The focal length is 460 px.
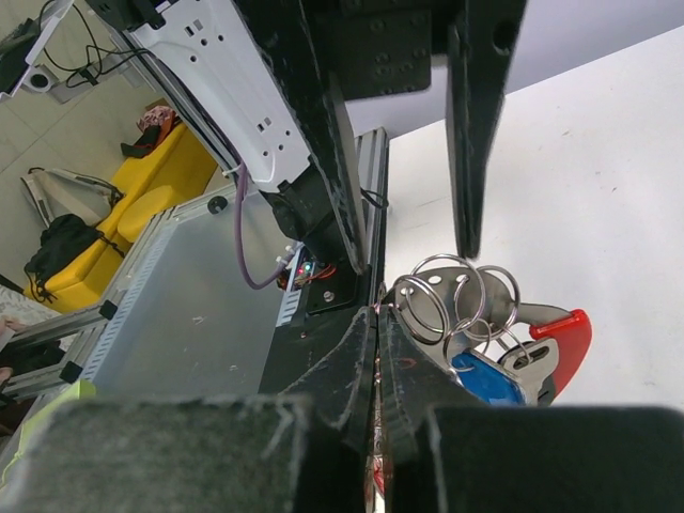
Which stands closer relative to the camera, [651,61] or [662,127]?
[662,127]

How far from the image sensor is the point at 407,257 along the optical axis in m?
0.564

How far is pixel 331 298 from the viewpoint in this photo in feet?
1.863

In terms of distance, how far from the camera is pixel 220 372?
0.589 metres

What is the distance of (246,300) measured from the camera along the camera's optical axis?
0.669 meters

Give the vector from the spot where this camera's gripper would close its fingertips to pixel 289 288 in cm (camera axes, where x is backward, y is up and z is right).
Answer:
(-48.4, -2.4, -8.2)

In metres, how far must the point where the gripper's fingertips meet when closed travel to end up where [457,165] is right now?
0.059

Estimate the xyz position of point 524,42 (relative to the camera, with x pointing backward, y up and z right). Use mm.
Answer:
(-703, 338, 287)

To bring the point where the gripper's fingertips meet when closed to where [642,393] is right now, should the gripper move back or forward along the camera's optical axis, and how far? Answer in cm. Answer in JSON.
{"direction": "forward", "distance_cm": 17.6}

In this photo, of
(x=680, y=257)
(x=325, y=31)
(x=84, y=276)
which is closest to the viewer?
(x=325, y=31)

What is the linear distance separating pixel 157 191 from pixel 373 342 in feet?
9.089

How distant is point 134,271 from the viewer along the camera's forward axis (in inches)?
36.37

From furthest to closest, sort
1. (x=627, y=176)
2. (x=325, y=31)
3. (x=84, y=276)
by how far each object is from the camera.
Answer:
(x=84, y=276) → (x=627, y=176) → (x=325, y=31)

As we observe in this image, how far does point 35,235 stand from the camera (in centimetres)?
259.6

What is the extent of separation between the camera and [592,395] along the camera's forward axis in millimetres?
342

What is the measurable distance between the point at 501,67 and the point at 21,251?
2.925m

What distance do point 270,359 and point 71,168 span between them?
280.6cm

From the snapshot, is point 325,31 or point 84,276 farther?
point 84,276

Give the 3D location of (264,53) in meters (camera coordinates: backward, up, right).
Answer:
(-0.145, 0.062, -0.024)

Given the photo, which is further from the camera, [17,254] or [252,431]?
[17,254]

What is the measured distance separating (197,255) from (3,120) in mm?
2427

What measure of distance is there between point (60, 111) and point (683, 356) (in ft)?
10.850

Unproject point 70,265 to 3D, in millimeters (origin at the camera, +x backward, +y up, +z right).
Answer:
(-2369, -45, -1323)

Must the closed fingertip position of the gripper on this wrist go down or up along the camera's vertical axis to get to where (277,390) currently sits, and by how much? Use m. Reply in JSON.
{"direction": "down", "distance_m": 0.129}

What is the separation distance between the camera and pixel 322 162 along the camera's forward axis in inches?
6.47

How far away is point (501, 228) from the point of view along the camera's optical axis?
515 millimetres

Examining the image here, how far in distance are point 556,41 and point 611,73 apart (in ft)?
0.402
